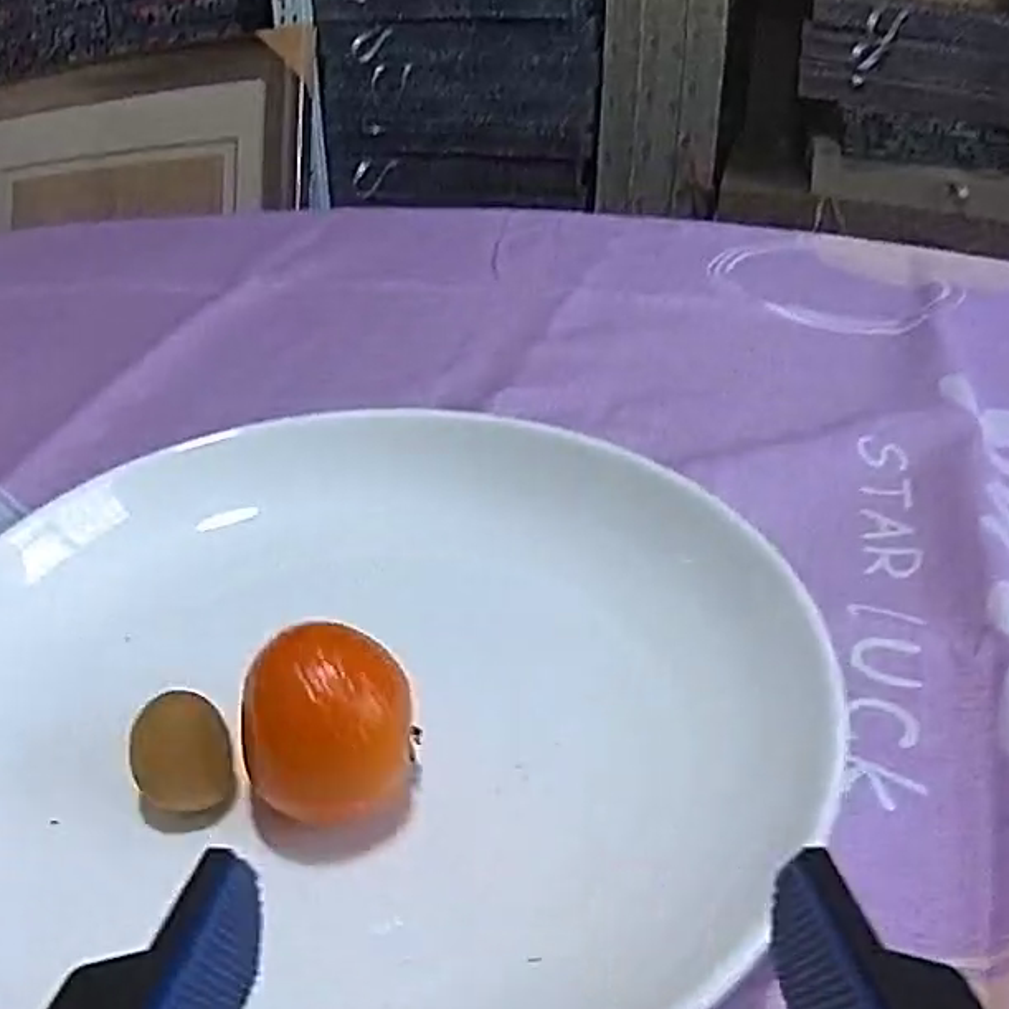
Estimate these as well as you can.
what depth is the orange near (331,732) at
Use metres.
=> 0.221 m
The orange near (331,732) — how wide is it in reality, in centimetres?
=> 3.9 cm
